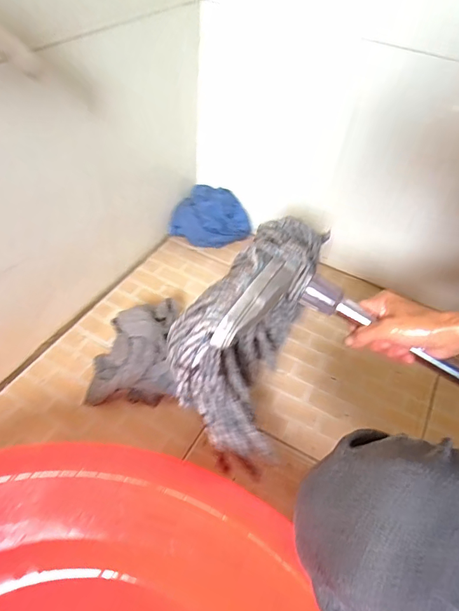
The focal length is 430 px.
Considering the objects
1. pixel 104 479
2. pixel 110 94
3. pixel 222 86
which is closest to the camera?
pixel 104 479

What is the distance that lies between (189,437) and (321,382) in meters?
0.248

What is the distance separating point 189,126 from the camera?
924 mm

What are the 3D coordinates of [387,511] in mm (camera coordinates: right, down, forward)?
(86, 113, 234)

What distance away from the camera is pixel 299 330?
0.808 metres

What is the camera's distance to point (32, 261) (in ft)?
2.055

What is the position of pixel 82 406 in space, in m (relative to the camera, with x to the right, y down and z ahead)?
(-0.227, 0.156, 0.663)

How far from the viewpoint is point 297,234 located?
55.8 centimetres

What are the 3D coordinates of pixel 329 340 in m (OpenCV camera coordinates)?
(0.187, 0.066, 0.800)

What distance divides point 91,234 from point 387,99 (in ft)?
1.735

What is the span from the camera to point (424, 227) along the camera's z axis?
30.89 inches

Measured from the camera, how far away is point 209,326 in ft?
1.195

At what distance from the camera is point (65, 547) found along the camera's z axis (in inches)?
18.97

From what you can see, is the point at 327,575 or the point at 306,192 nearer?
the point at 327,575

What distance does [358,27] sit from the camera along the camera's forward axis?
0.631 metres

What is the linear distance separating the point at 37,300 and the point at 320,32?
583 mm

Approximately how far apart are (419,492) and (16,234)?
56.5 centimetres

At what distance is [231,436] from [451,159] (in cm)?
57.5

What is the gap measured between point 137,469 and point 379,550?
0.880 ft

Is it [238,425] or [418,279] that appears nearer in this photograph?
[238,425]

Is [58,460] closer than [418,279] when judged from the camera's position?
Yes

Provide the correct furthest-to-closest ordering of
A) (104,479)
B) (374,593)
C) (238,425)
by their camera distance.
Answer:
(238,425) → (104,479) → (374,593)

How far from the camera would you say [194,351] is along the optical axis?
15.24 inches
